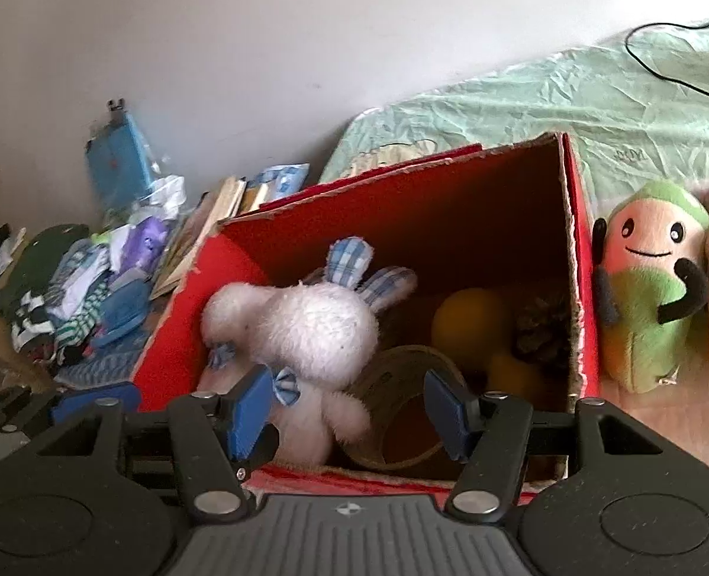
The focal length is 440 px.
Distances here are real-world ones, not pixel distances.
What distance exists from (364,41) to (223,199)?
0.330 metres

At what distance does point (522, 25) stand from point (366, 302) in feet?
1.561

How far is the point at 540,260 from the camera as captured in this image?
291mm

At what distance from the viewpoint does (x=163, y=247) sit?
817 millimetres

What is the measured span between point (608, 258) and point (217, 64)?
0.703m

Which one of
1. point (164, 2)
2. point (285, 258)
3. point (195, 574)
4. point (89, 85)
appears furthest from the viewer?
point (89, 85)

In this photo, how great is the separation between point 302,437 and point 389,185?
0.558ft

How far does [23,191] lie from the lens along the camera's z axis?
4.019ft

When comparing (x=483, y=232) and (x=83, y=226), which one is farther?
(x=83, y=226)

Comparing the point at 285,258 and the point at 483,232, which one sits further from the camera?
the point at 285,258

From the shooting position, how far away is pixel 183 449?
71 millimetres

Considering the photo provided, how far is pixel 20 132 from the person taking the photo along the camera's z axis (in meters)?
0.972

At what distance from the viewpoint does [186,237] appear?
684mm

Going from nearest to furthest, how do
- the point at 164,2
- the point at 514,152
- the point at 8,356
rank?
the point at 514,152
the point at 164,2
the point at 8,356

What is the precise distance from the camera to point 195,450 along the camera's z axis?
72mm

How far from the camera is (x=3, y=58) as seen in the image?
749mm

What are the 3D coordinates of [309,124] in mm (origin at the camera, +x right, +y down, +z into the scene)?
(-79, -289, 745)

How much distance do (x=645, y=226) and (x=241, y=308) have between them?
277 millimetres

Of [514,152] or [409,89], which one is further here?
[409,89]

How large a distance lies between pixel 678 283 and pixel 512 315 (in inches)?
4.46

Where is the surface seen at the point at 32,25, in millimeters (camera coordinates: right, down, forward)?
(-724, -577, 660)

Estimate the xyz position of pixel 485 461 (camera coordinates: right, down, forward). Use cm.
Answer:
(2.3, 3.0, 7.0)

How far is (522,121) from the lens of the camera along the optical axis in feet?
1.515
